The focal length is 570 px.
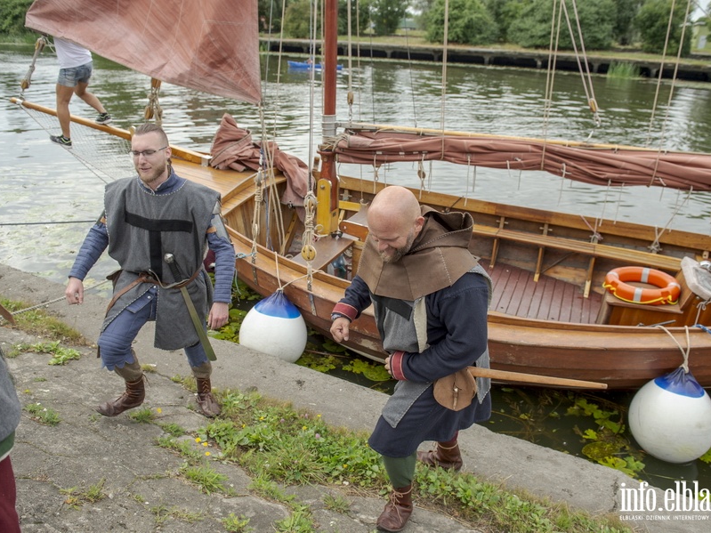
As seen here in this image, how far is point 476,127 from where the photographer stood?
57.3 feet

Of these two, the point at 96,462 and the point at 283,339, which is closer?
the point at 96,462

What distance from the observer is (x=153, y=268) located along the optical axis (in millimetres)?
3092

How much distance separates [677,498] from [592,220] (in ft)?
13.0

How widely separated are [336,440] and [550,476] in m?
1.28

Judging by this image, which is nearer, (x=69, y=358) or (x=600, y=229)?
(x=69, y=358)

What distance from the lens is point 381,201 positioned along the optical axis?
2.28 meters

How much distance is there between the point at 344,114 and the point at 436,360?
1764 cm

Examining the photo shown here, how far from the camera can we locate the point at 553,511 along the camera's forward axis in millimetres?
2896

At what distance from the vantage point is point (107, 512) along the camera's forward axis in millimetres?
2551

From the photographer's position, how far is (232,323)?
20.4ft

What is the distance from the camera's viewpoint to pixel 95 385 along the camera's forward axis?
12.0ft

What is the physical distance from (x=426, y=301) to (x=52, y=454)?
207 centimetres

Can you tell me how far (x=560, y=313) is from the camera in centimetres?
585

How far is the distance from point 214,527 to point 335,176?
14.3 ft

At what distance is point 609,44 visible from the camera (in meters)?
37.0

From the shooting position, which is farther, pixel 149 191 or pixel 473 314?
pixel 149 191

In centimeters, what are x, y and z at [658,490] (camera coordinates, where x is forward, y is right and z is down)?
(328, 175, 129)

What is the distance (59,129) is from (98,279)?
6.70ft

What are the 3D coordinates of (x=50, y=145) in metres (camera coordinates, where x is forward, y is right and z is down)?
(13.92, -7.40, -2.94)

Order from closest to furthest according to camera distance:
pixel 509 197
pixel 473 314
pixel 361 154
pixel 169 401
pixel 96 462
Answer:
1. pixel 473 314
2. pixel 96 462
3. pixel 169 401
4. pixel 361 154
5. pixel 509 197

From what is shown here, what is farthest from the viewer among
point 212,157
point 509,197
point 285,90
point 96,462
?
point 285,90

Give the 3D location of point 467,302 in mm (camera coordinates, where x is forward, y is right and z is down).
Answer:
(2277, 448, 146)
